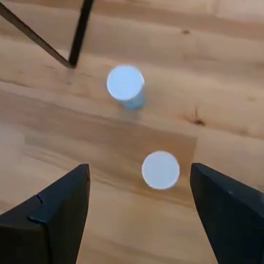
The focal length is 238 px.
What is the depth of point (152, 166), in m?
0.166
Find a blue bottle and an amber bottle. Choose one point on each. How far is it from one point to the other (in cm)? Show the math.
Blue bottle: pixel (125, 83), depth ≈ 17.2 cm
Amber bottle: pixel (161, 169), depth ≈ 16.5 cm
Gap in the image plane ≈ 6.6 cm
Depth gap = 17.2 - 16.5 = 0.7 cm
Straight-line distance = √(gap in the image plane² + depth gap²) = √(6.6² + 0.7²) = 6.6 cm
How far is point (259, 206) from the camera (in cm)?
6.5
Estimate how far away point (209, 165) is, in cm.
22.0
